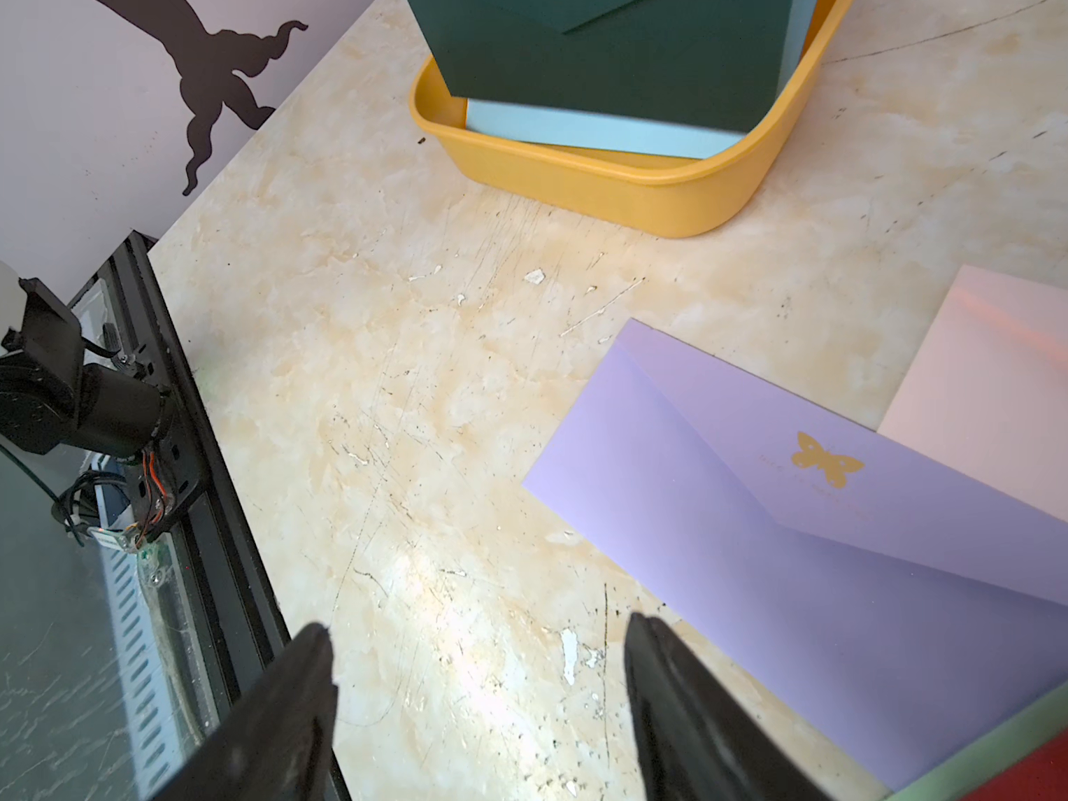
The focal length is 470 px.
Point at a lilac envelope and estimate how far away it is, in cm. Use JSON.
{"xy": [904, 599], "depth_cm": 18.4}
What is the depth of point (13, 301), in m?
0.299
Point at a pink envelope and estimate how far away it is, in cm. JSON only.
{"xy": [1030, 401], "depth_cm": 19.0}
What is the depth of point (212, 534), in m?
0.351
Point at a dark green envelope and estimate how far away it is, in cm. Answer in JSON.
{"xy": [634, 45], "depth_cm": 25.0}
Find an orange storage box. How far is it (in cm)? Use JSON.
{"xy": [671, 196], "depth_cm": 23.8}
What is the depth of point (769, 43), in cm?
21.9
